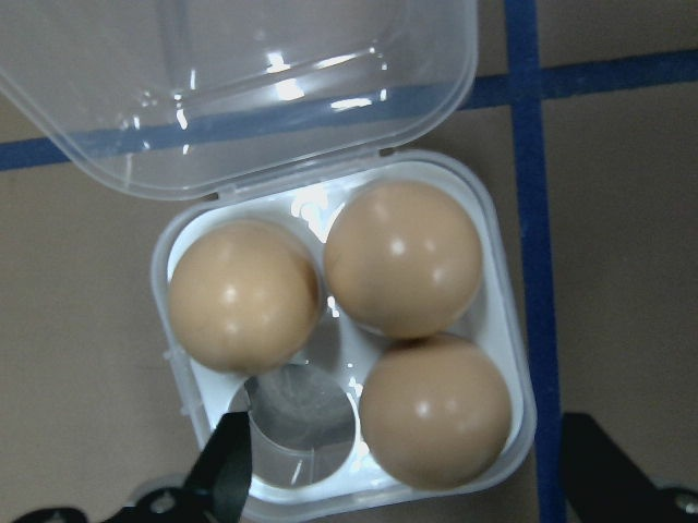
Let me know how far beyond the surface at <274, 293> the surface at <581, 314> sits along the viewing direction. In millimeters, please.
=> ~48 millimetres
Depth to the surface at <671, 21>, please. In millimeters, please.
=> ~158 millimetres
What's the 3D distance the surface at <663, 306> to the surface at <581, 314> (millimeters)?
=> ~27 millimetres
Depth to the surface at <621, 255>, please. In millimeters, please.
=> ~170 millimetres
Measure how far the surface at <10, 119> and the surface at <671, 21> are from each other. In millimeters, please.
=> ~225 millimetres
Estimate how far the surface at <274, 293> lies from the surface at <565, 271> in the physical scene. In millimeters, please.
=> ~103 millimetres
